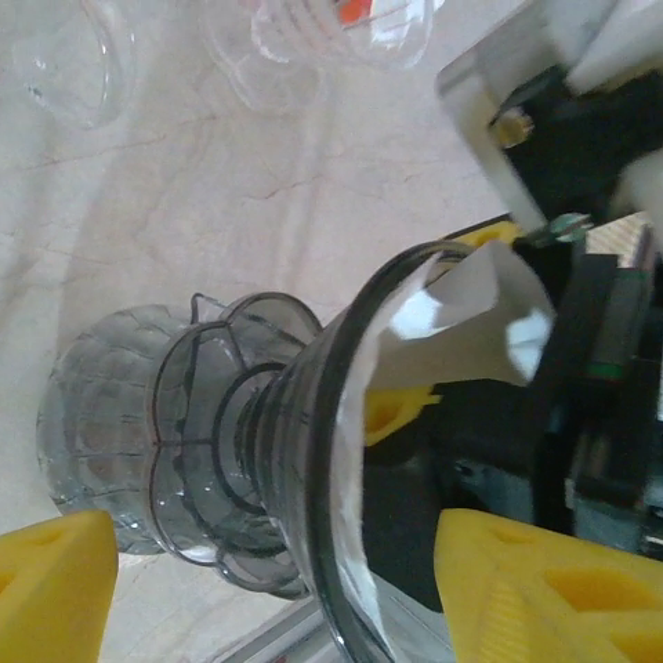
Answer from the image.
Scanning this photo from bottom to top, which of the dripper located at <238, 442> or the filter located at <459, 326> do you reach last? The filter.
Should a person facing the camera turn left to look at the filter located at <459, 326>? Yes.
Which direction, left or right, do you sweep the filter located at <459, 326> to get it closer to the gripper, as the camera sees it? Left.
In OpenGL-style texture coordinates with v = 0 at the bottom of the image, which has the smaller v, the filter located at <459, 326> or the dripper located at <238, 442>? The dripper.
